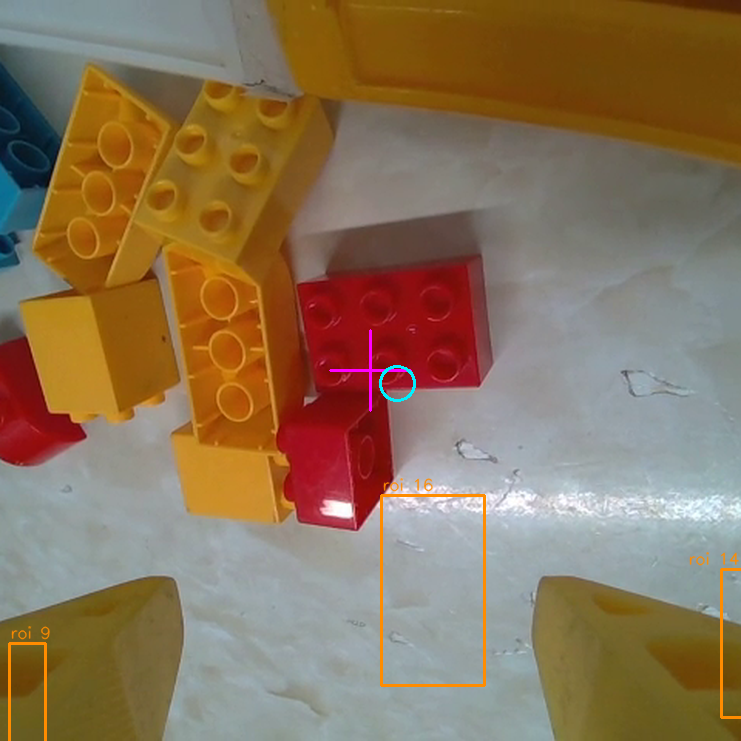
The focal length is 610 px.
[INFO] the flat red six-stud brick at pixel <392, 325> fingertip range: 83 mm
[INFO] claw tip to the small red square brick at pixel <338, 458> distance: 73 mm
